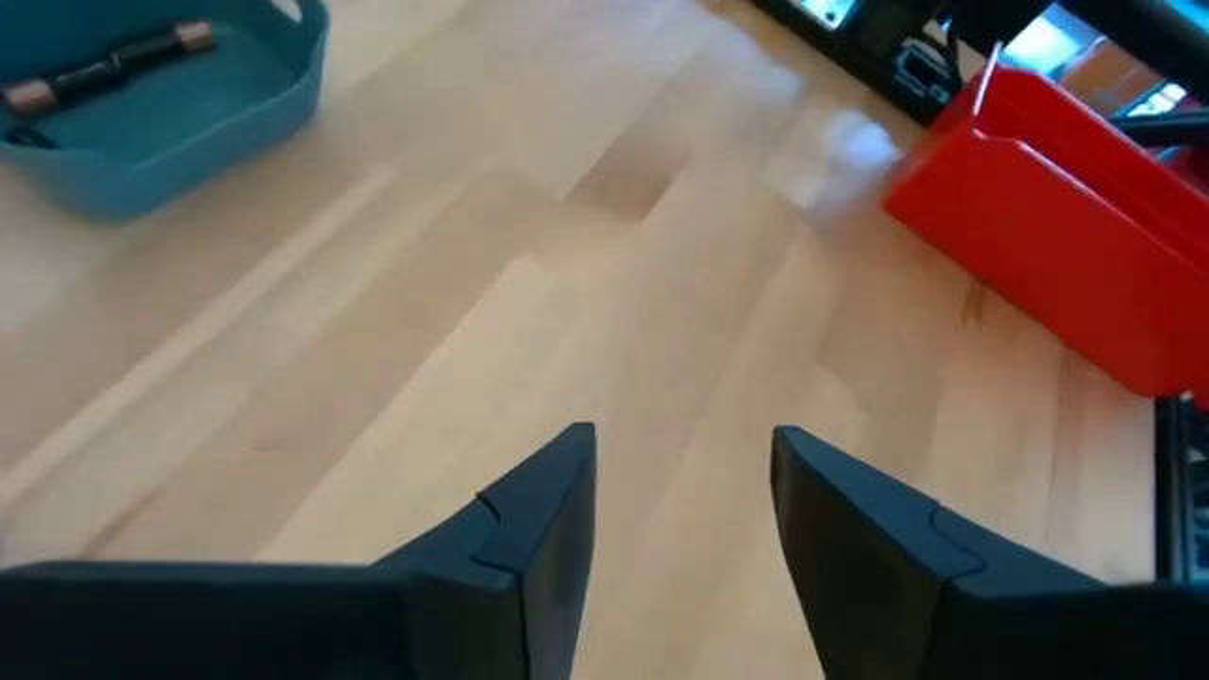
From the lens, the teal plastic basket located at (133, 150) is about 30.0 centimeters away.
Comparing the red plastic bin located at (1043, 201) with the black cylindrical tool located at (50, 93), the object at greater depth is the red plastic bin.
